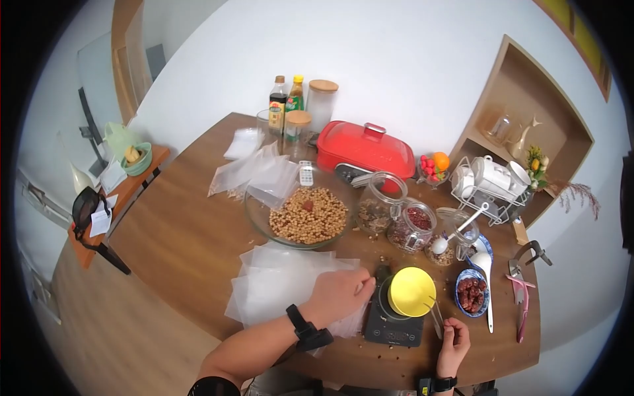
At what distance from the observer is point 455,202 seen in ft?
2.259

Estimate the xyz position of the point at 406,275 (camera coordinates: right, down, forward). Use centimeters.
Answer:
(20.3, 18.6, 46.1)

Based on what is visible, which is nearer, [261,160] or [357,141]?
[261,160]

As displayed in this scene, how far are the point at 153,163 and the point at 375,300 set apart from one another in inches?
56.41

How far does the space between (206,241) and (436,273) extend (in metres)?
0.617

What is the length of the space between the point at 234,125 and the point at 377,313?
83.6cm

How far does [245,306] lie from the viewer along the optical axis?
36.1 centimetres

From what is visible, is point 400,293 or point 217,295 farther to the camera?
point 400,293

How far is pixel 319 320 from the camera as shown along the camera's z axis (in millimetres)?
298

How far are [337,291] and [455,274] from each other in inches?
16.13

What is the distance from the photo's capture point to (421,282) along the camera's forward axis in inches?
17.56

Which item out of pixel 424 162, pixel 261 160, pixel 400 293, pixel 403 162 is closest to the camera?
pixel 400 293

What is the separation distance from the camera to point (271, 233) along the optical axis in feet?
1.532

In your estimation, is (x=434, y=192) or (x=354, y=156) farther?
(x=434, y=192)

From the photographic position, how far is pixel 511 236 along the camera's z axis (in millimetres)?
631

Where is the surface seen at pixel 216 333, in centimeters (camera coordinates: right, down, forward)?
(-22.6, 27.1, 30.7)

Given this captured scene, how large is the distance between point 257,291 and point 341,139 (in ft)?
1.638

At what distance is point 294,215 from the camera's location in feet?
1.630

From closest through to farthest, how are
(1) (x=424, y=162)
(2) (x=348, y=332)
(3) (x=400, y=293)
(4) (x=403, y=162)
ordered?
1. (2) (x=348, y=332)
2. (3) (x=400, y=293)
3. (4) (x=403, y=162)
4. (1) (x=424, y=162)

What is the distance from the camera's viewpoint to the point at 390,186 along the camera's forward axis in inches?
22.96

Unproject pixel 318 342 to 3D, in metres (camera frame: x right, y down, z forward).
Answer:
(-0.016, 0.265, 0.317)

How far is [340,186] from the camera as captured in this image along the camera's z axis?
1.930 feet

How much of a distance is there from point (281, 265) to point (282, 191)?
19.2cm
